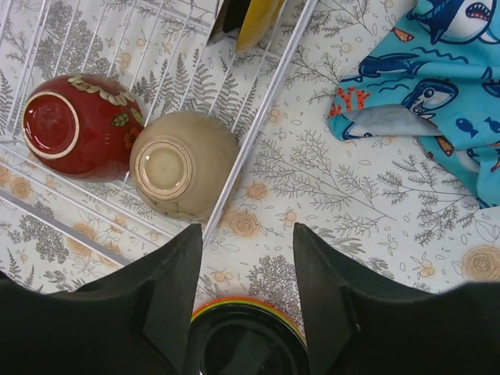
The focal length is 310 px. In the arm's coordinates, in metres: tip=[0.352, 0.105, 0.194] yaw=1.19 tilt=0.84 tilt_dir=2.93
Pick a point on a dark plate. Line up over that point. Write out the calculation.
Dark plate: pixel (237, 337)
Where the gripper would land: (280, 200)
Offset right in the image ~ -0.044 m
Offset up in the image ~ -0.148 m
Image right, in the arm's axes = (cos(yaw), sin(yaw)) = (cos(1.19), sin(1.19)) = (0.372, 0.928)
Image up, in the arm's axes = (-sin(yaw), cos(yaw)) = (-0.928, 0.372)
Move = offset right * image right + offset up * image up = -0.044 * (0.372, 0.928) + (-0.148) * (-0.928, 0.372) = (0.121, -0.096) m
Target = tip + move = (0.352, 0.105) + (0.121, -0.096) = (0.473, 0.009) m
Length of the move = sqrt(0.121**2 + (-0.096)**2) = 0.154 m
Lined up before moving (within 0.02 m)? 0.154 >= 0.02, so no
